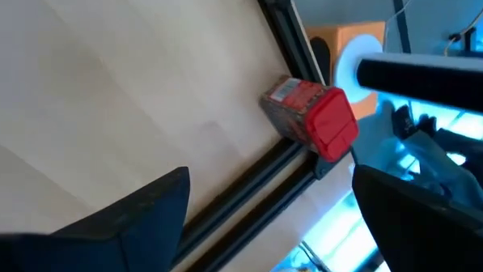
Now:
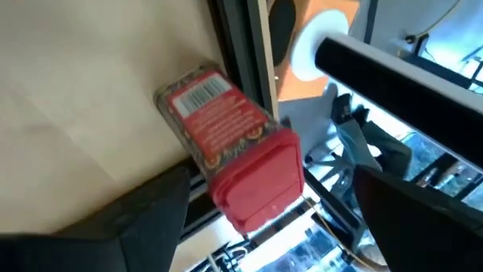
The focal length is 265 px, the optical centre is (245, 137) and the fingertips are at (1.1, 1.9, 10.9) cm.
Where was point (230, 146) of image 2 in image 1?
[309, 101]
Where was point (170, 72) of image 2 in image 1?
[264, 84]
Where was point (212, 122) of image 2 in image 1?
[295, 97]
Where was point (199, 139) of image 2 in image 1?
[292, 105]
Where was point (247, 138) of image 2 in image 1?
[316, 96]
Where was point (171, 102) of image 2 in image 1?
[270, 97]
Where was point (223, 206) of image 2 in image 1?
[312, 131]
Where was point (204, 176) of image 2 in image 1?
[299, 120]
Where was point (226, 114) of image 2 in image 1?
[302, 91]
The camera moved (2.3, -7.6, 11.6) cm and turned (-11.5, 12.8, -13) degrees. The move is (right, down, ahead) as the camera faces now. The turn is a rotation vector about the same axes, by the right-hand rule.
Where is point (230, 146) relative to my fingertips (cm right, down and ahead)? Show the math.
Same point in image 1: (309, 101)
Lens distortion: small
With the camera's turn undone = (309, 101) rotated by (11.5, -12.8, 13) degrees = (263, 56)
Shift in y = 56 - 146 = -90 px
Pixels from centre = 56 - 137 = -81 px
Depth = (focal length * move down - pixels from centre * move ahead) / shift = (265 * (-7.6) - (-81) * 11.6) / (-90) = (-2014 - (-939.6)) / (-90) = -1074.4 / (-90) = 11.9 cm
Right of the camera = (x - centre x) * depth / focal length = (230 - 245) * 11.9 / 265 = -0.7 cm
Down from the camera = (y - centre y) * depth / focal length = (146 - 137) * 11.9 / 265 = 0.4 cm
Offset = (right, down, depth) - fingertips = (-0.7, 0.4, 11.9) - (1.1, 1.9, 10.9) = (-1.8, -1.5, 1.0) cm
Between the fingers? maybe
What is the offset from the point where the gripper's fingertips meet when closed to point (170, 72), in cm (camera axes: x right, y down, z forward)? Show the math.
Same point in image 1: (264, 84)
Lens distortion: small
With the camera's turn undone = (264, 84) rotated by (11.5, -12.8, 13) degrees = (223, 25)
Shift in x = 223 - 170 = 53 px
Pixels from centre = 223 - 245 = -22 px
Depth = (focal length * move right - pixels from centre * move ahead) / shift = (265 * 2.3 - (-22) * 11.6) / 53 = (609.5 - (-255.2)) / 53 = 864.7 / 53 = 16.3 cm
Right of the camera = (x - centre x) * depth / focal length = (170 - 245) * 16.3 / 265 = -4.6 cm
Down from the camera = (y - centre y) * depth / focal length = (72 - 137) * 16.3 / 265 = -4.0 cm
Offset = (right, down, depth) - fingertips = (-4.6, -4.0, 16.3) - (1.1, 1.9, 10.9) = (-5.7, -5.9, 5.4) cm
Between the fingers? no
